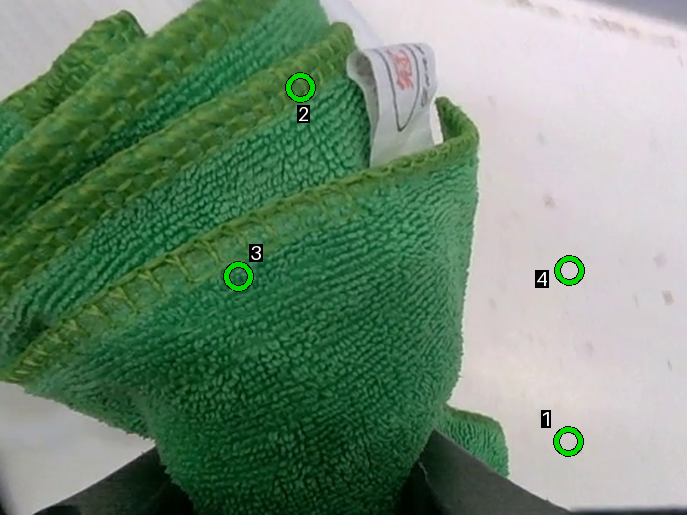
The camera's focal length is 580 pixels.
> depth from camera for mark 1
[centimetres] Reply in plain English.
37.6 centimetres, roughly.
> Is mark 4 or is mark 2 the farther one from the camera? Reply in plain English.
mark 4
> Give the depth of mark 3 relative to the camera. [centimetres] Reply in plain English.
Maybe 7.6 centimetres.
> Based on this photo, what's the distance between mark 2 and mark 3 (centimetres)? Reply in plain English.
Best guess: 2.7 centimetres.
